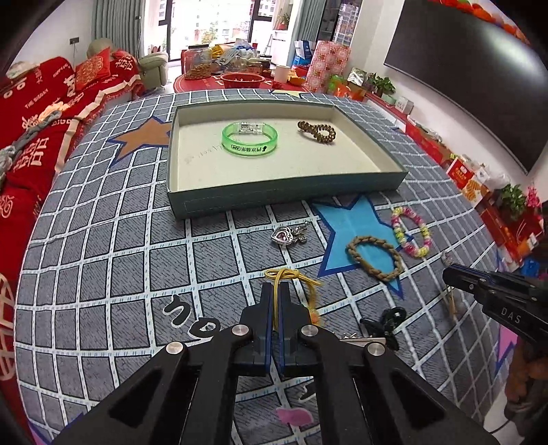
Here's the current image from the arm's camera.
What is the depth value of the surface at <396, 73>?
Answer:
Maybe 155.6 centimeters.
Which object has the greater depth, the surface at <124, 222> or the surface at <350, 219>?
Answer:
the surface at <350, 219>
Which has the larger distance to the camera, the surface at <370, 237> or the surface at <286, 389>?
Answer:
My answer is the surface at <370, 237>.
At what distance from the camera does the surface at <223, 158> appear?
Answer:
Its depth is about 23.8 centimeters.
